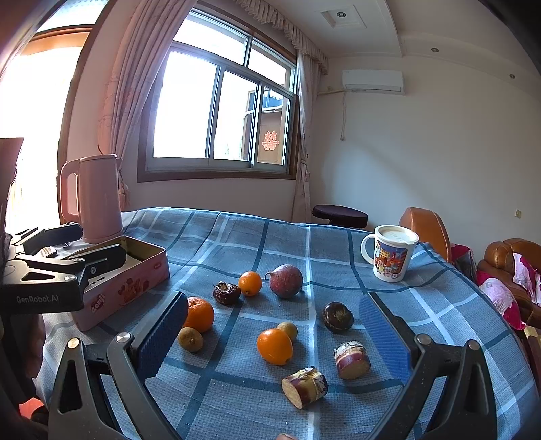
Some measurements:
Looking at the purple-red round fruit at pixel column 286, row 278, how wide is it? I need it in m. About 0.051 m
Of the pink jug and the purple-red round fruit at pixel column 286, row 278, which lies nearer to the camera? The purple-red round fruit
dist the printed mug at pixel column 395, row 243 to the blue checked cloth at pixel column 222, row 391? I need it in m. About 0.358 m
